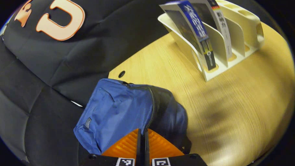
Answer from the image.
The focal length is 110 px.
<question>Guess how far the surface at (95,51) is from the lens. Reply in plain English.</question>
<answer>Looks like 0.521 m.</answer>
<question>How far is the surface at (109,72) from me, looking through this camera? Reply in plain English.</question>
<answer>Around 0.685 m.</answer>
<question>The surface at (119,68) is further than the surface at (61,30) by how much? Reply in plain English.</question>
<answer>Just about 0.306 m.</answer>
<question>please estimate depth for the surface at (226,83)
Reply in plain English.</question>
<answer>It's about 0.228 m away.</answer>
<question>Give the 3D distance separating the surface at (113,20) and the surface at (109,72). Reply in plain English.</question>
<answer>About 0.409 m.</answer>
